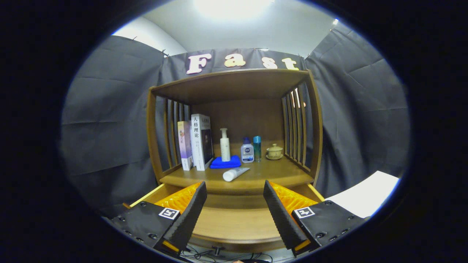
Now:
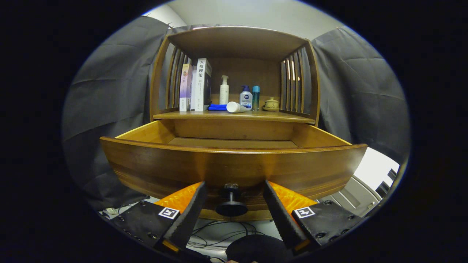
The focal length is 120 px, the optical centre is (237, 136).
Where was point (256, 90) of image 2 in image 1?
[257, 140]
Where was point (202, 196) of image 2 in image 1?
on the gripper
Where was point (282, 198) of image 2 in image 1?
on the gripper
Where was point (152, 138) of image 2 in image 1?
hidden
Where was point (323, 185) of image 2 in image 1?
out of view
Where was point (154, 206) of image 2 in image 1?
on the gripper
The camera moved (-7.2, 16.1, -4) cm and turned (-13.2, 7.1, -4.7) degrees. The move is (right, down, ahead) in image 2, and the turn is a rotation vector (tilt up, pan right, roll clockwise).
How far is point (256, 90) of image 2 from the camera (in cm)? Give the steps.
Same point in image 1: (257, 140)
Lens distortion: too large to triangulate
Depth by eye ~ 53.0 cm
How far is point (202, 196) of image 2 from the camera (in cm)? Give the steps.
Same point in image 1: it moves with the camera, so can't triangulate
Depth by eye ~ 11.8 cm
